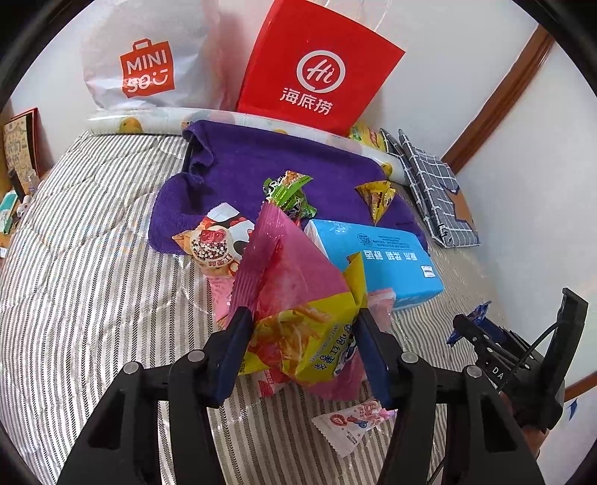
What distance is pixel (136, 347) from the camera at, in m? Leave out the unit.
0.130

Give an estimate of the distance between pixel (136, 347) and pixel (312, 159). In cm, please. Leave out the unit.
37.1

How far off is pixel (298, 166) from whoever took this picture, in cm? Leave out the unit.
35.3

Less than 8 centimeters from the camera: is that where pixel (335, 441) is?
No

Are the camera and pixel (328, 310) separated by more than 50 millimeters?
Yes

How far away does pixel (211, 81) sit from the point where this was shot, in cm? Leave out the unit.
27.2

